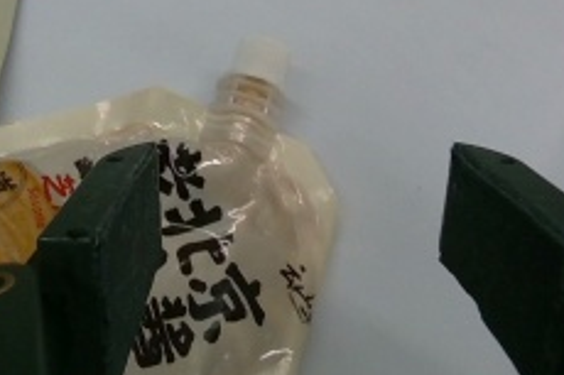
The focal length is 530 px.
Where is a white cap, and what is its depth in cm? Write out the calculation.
Location: (263, 55)
Endpoints: (240, 50), (288, 68)
Span in pixels = sqrt((288 - 240)^2 + (68 - 50)^2) = 51 px
Real span ≈ 1.8 cm
Distance = focal length * real span / span in pixels = 530 * 1.8 / 51 = 18.7 cm
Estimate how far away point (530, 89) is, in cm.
20.6
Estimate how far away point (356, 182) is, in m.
0.17
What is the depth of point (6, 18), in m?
0.17
